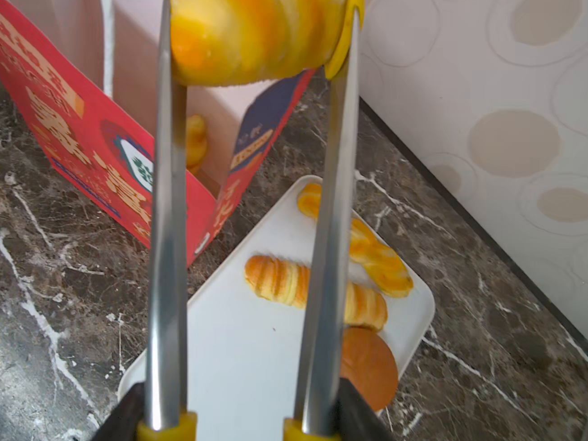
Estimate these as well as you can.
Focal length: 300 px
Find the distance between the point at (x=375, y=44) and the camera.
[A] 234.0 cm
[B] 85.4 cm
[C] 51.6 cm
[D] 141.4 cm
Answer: C
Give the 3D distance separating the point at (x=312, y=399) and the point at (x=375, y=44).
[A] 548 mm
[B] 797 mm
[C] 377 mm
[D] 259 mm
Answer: A
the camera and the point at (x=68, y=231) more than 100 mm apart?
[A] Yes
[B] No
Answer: A
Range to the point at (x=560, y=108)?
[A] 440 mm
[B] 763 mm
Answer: A
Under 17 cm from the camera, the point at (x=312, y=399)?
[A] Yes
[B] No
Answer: A
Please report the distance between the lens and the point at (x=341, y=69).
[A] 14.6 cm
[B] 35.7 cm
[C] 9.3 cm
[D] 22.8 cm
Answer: C
